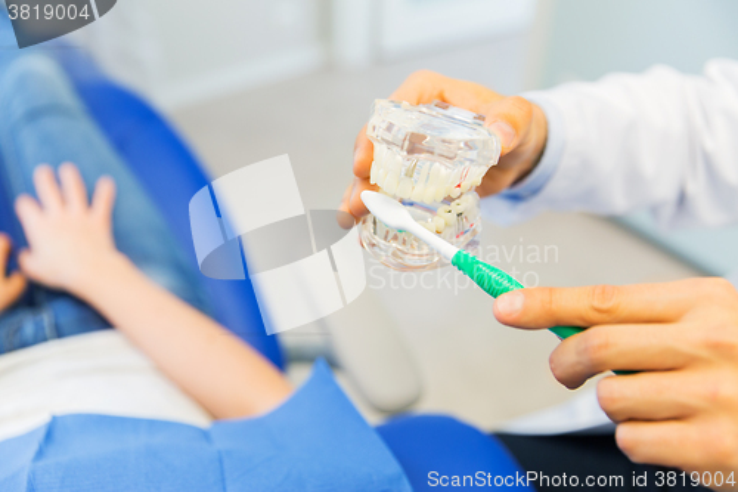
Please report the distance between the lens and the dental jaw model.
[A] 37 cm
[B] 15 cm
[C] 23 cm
A
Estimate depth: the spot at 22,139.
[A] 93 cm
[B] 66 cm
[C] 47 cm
C
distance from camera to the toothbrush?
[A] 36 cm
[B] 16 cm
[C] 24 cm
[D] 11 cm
A
